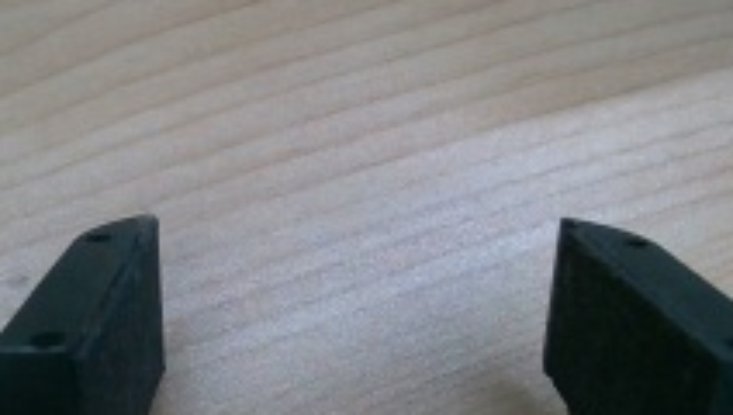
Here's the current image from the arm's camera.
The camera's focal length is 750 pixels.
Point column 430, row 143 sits 19 centimetres from the camera.
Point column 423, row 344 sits 16 centimetres from the camera.
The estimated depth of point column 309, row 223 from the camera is 17 centimetres.
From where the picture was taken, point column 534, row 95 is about 20 centimetres away.
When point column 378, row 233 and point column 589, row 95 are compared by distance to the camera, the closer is point column 378, row 233.
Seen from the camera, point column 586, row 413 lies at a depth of 10 centimetres.
